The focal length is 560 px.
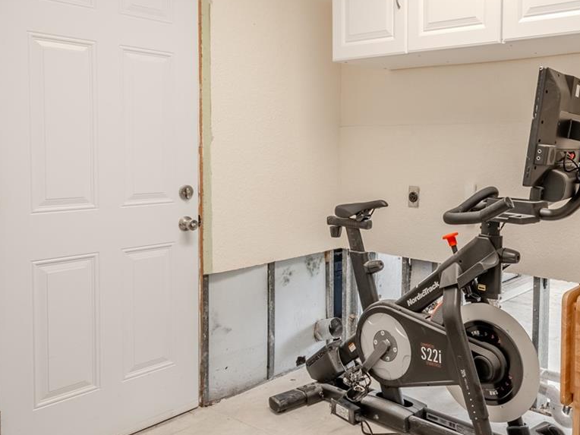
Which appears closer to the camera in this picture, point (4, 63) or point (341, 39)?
point (4, 63)

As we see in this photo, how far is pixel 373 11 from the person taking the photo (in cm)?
265

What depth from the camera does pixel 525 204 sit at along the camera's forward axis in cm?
203

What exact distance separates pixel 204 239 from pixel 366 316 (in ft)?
3.06

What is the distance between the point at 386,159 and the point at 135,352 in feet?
5.34

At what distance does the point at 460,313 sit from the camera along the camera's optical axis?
2222 millimetres

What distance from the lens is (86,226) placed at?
8.73 feet

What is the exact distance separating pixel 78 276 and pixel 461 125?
1940mm

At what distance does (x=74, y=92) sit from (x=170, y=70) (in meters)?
0.45

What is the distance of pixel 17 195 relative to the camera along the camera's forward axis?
247 centimetres

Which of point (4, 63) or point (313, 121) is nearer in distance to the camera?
point (4, 63)

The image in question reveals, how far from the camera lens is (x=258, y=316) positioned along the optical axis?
10.8 feet

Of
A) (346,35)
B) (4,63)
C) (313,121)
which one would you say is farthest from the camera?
(313,121)

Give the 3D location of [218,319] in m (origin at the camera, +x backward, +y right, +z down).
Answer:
(-3.13, -0.34, 0.53)

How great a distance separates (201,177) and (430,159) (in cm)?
121

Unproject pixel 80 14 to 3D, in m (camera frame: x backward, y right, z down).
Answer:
(-2.52, -0.87, -0.87)

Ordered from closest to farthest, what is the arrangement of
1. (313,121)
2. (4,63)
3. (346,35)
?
(4,63)
(346,35)
(313,121)

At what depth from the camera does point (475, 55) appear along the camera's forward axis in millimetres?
2509

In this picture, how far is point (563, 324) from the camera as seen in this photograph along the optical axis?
197cm

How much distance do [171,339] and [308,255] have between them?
2.98 feet

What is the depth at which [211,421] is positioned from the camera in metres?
2.98

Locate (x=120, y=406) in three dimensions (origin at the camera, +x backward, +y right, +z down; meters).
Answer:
(-2.86, -0.74, 0.85)
